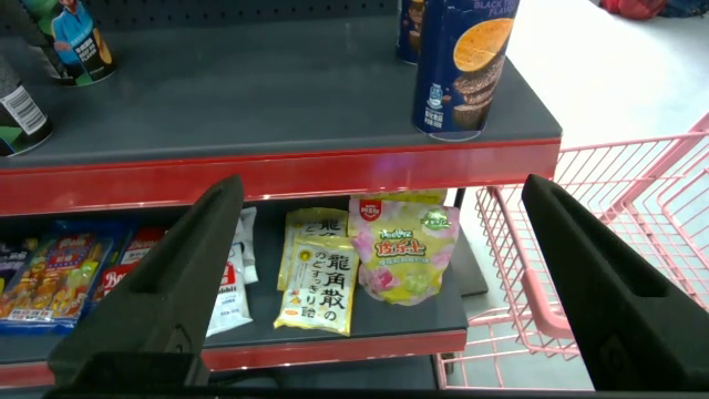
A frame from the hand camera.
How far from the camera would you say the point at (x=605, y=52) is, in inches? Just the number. 84.0
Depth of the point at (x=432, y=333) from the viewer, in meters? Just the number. 0.627
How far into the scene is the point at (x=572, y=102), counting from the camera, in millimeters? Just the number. 1850
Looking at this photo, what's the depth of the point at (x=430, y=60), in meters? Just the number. 0.267
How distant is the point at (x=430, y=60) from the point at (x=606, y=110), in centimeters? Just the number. 197.9
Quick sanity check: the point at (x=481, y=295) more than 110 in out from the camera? No
